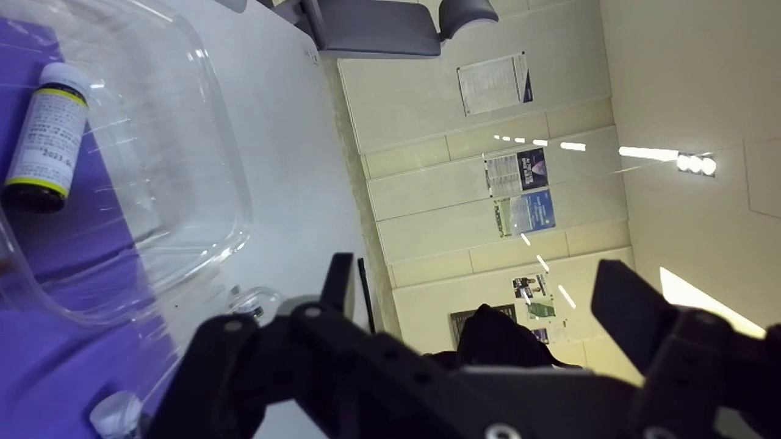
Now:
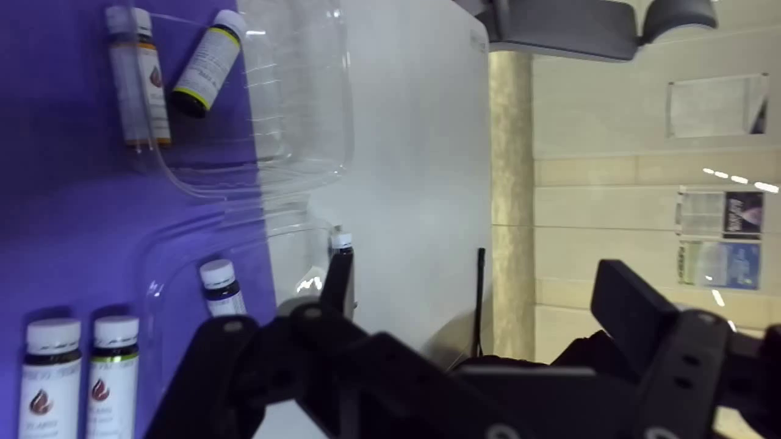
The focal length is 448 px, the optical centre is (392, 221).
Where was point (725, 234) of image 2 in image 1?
[524, 188]
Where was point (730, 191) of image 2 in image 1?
[520, 151]
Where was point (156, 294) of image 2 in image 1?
out of view
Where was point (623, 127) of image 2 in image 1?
[429, 112]
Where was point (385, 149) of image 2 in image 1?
[259, 186]
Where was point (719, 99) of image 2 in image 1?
[495, 77]
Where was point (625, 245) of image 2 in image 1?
[456, 215]
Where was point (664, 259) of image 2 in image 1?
[487, 219]
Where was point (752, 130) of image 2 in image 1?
[524, 99]
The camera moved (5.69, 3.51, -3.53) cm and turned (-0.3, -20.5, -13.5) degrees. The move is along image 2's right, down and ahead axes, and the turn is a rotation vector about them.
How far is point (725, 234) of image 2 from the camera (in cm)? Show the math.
Same point in image 1: (524, 188)
Lens distortion: small
Corrected for the turn = (524, 188) rotated by (0.3, 20.5, 13.5) degrees = (733, 238)
Disparity in x = 733 - 725 = 8 px, too small to triangulate
Depth by eye ≈ 407.5 cm
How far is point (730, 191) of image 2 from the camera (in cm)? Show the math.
Same point in image 1: (520, 151)
Lens distortion: small
Corrected for the turn = (520, 151) rotated by (0.3, 20.5, 13.5) degrees = (739, 194)
Disparity in x = 739 - 730 = 9 px, too small to triangulate
Depth by eye ≈ 401.9 cm
